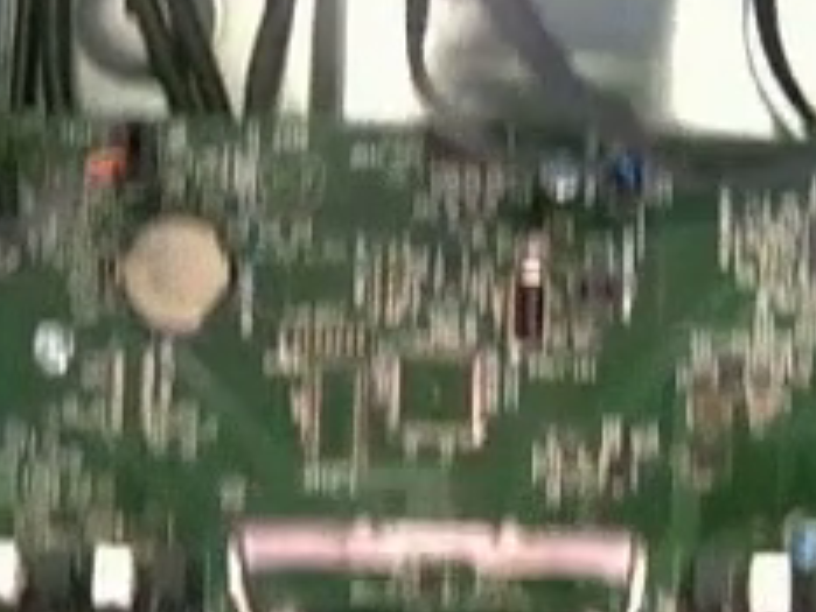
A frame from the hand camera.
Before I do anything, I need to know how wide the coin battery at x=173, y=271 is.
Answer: Just about 2.1 centimeters.
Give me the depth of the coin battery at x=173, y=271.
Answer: It's roughly 25.7 centimeters from the lens.
